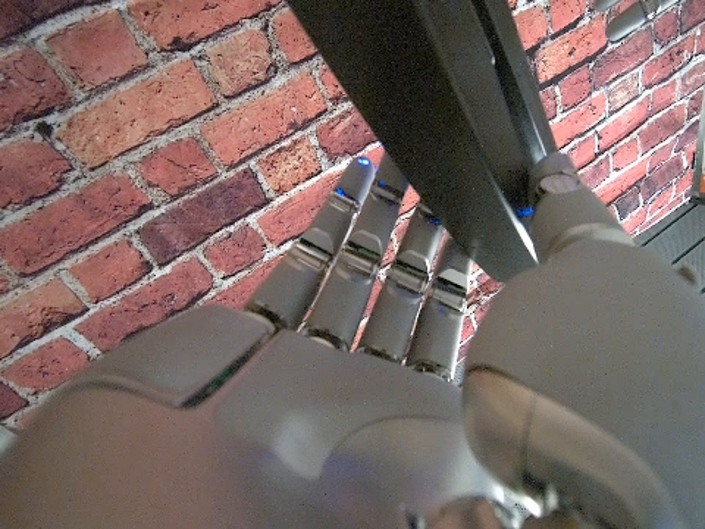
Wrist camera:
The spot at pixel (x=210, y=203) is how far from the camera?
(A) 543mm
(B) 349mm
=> A
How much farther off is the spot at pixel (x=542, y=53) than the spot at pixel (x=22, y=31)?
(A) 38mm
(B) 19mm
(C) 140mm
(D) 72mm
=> C
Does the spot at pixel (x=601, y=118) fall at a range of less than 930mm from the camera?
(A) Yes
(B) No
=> A
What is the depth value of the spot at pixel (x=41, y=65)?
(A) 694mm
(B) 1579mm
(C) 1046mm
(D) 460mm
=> D
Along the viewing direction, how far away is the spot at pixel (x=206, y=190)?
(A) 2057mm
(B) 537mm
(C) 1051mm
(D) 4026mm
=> B
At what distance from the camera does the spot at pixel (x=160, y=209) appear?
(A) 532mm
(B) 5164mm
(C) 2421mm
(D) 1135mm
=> A
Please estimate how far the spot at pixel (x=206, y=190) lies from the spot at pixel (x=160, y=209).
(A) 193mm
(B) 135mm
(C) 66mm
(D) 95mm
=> C
